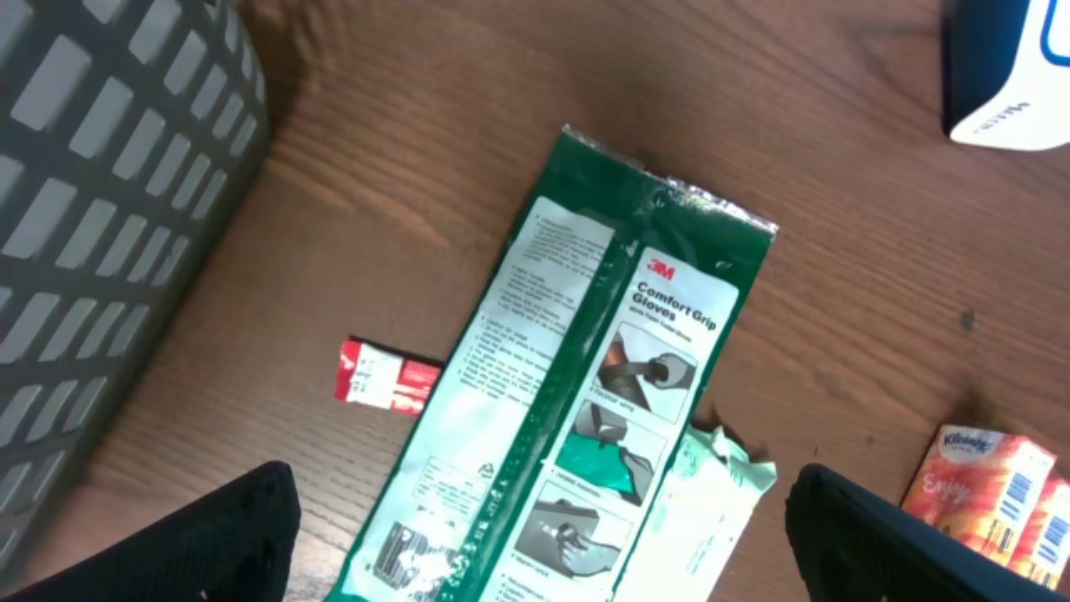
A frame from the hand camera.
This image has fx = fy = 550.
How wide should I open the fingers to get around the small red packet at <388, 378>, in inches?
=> about 1.3 in
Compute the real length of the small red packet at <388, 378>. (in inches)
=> about 2.1 in
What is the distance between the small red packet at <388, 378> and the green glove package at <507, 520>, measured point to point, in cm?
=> about 10.0 cm
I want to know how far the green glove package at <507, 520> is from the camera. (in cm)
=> about 28.3 cm
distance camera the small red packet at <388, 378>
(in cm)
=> about 30.4 cm
